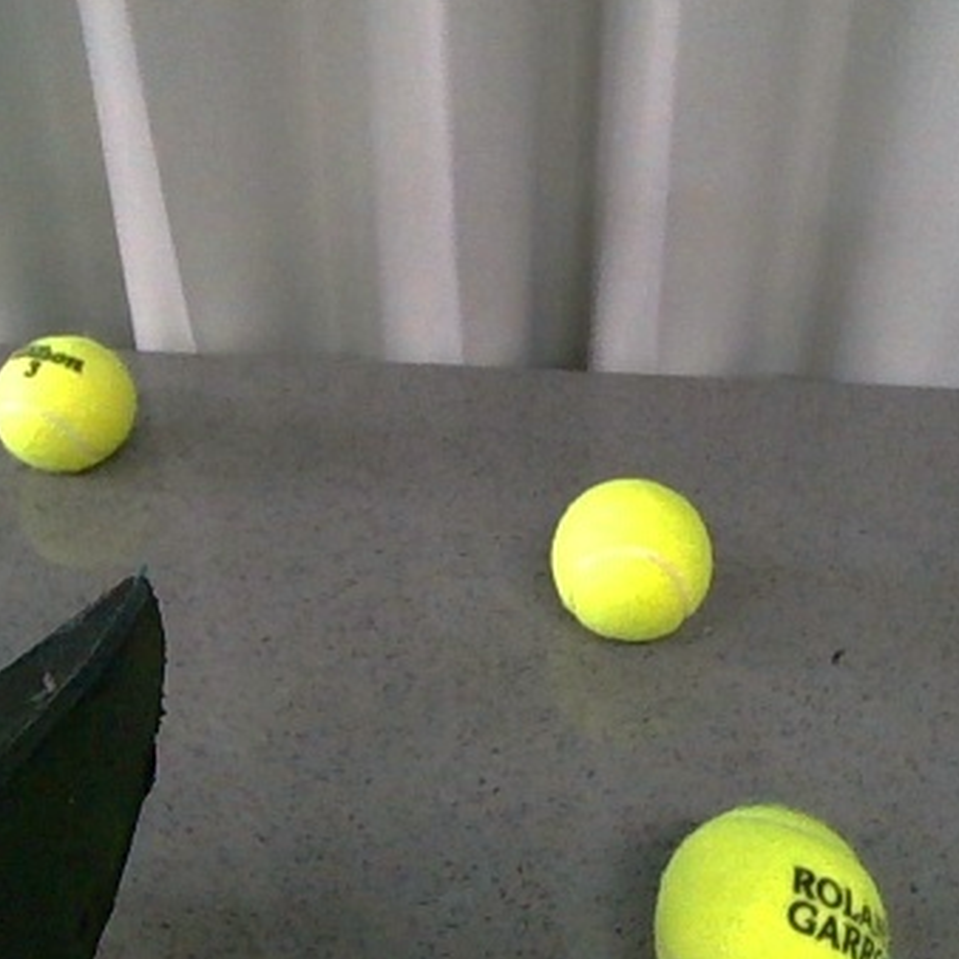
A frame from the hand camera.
the ball @ <770, 917> height off gripper centerline, wrist view: Down by 0.21 meters.
the ball @ <770, 917> left/right of gripper: Right.
the ball @ <770, 917> along-axis offset from fingertips: 0.11 meters.
